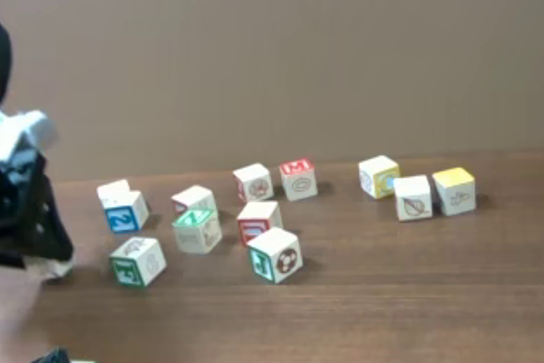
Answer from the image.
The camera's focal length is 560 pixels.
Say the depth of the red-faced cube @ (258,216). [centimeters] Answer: 48.9 cm
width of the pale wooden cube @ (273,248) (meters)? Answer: 0.043 m
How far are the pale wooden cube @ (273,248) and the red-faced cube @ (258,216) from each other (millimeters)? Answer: 55 mm
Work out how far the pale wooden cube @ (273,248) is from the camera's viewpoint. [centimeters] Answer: 44.2 cm
